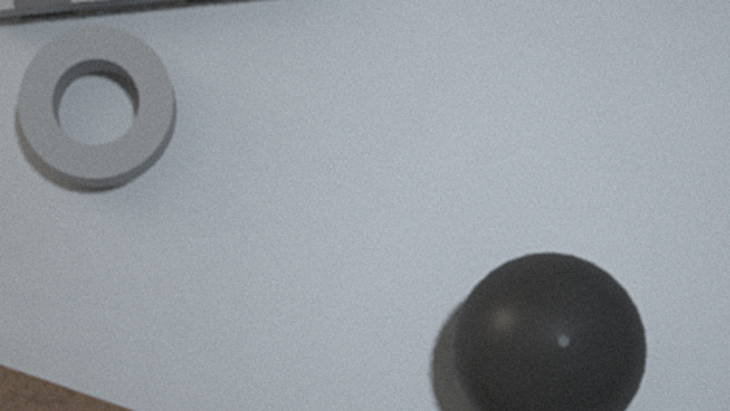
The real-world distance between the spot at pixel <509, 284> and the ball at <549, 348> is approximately 2.7 centimetres.
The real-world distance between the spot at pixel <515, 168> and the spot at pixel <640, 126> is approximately 4.9 centimetres.
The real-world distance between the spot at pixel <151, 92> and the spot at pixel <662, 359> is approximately 21.0 centimetres.
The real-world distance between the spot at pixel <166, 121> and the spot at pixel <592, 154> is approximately 15.9 centimetres.
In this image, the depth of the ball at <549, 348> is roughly 55.9 centimetres.
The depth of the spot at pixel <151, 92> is 61.5 centimetres.
